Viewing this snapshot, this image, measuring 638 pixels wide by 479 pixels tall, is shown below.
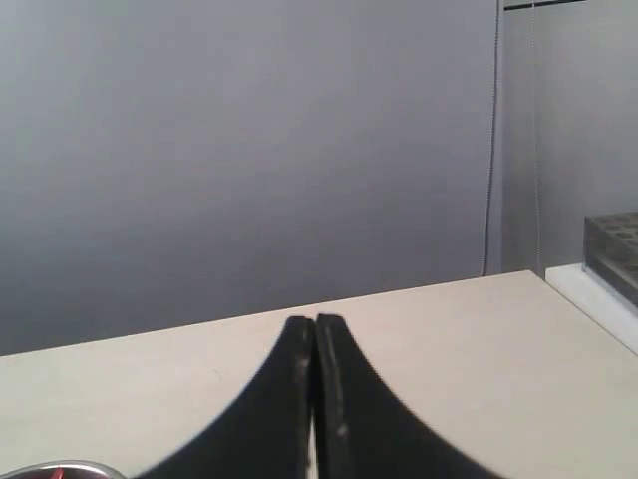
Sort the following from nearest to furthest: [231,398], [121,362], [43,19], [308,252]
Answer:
[231,398]
[121,362]
[43,19]
[308,252]

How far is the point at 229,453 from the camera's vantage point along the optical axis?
0.064 meters

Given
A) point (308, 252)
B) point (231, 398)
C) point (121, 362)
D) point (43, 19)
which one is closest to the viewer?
point (231, 398)

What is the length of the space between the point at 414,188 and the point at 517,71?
273 millimetres

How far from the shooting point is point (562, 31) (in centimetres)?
79.1

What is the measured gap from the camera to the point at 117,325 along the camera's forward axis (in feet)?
3.229

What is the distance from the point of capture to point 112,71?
82.5 cm

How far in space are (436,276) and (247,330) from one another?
0.468 m

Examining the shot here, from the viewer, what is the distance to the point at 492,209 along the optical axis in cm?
97.4

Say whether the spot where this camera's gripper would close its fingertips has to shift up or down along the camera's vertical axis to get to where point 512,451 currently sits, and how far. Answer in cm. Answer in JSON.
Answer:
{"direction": "down", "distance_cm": 18.1}

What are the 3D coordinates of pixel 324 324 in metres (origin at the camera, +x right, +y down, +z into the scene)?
(0.002, 0.024, 0.110)

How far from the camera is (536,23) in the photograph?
82.5cm

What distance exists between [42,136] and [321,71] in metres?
0.493

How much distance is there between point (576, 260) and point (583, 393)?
395mm

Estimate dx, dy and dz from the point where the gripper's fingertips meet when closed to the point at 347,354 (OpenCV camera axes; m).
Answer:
(0.006, -0.006, -0.025)

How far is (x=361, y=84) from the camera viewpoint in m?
0.872

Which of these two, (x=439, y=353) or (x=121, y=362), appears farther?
(x=121, y=362)

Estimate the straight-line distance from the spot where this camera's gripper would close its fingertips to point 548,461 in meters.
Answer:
0.420

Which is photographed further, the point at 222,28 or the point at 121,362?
the point at 222,28

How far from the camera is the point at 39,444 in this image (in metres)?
0.545

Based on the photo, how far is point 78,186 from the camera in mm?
884

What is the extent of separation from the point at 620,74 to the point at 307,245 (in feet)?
1.918

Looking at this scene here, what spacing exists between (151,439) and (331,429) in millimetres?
532

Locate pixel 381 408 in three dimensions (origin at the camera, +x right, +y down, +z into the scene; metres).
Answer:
(0.010, 0.030, 0.077)

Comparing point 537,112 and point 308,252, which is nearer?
point 537,112

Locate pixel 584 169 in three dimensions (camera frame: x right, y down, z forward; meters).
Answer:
(0.432, -0.079, 0.800)

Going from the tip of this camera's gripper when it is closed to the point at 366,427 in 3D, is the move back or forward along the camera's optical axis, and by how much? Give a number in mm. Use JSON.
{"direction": "back", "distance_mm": 49}
